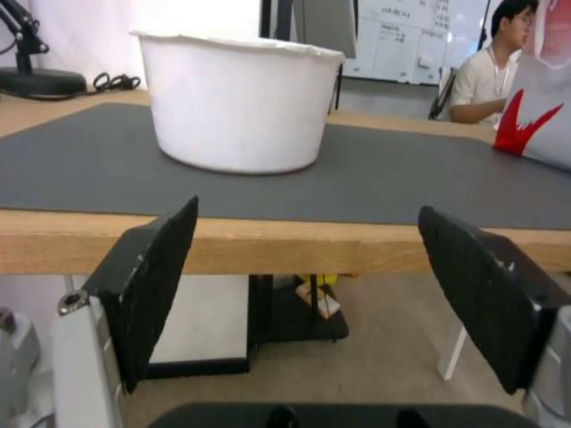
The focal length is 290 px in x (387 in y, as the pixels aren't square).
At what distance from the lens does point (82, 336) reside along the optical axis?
67 mm

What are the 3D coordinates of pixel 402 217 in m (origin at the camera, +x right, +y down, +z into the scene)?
(0.109, 0.002, 0.267)

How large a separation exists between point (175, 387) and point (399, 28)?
3.047m

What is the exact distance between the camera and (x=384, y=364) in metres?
1.217

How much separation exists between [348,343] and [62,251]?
1.235 m

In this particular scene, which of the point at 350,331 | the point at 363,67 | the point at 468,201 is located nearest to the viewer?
the point at 468,201

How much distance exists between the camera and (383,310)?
1.486m

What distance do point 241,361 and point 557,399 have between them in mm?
1119

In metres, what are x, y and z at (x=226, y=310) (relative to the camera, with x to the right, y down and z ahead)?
(-0.210, 0.257, 1.038)

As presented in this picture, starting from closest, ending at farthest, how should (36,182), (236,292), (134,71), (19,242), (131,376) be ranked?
1. (131,376)
2. (19,242)
3. (36,182)
4. (134,71)
5. (236,292)

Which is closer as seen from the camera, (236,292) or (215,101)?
(215,101)

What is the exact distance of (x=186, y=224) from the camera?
11.7 cm

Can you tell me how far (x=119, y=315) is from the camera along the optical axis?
0.251 feet

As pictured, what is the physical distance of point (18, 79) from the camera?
52.9 centimetres

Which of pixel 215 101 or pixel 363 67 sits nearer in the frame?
pixel 215 101

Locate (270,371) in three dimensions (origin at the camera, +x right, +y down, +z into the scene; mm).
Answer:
(-59, 457, 1123)

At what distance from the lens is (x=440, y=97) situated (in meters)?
2.219

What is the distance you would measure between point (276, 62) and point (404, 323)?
1.414 meters

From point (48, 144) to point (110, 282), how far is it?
326mm

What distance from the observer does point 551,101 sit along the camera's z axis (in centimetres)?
46.7

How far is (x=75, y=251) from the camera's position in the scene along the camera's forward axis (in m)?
0.202

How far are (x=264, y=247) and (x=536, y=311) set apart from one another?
0.557 ft

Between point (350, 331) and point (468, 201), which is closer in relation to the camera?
point (468, 201)
